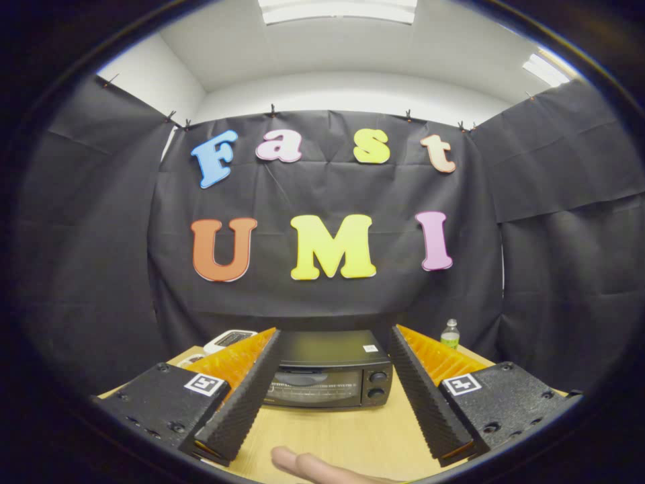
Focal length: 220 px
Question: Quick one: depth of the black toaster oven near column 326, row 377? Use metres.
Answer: 0.355 m.

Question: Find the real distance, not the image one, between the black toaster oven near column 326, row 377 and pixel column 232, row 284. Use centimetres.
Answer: 62.5 cm.

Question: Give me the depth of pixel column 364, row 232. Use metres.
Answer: 0.920 m.

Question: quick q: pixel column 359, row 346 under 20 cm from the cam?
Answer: No.

